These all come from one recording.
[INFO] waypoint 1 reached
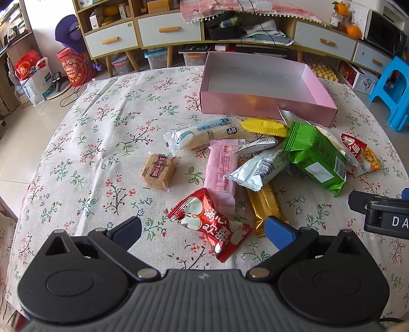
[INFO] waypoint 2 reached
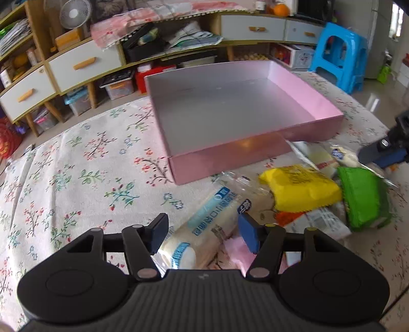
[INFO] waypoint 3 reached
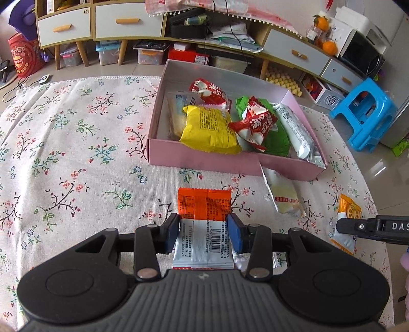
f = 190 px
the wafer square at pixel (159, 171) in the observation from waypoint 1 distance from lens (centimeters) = 23.3
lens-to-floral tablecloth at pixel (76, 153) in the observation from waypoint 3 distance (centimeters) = 20.3
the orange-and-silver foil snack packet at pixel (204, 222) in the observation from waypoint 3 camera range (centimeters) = 13.6
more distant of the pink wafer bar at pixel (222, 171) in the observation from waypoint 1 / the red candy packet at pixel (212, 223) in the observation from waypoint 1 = pink wafer bar
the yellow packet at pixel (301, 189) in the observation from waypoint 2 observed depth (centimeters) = 13.0
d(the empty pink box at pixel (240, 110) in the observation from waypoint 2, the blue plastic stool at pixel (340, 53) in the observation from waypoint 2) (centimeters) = 154.2
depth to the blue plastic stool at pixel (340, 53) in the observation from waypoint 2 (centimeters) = 99.4
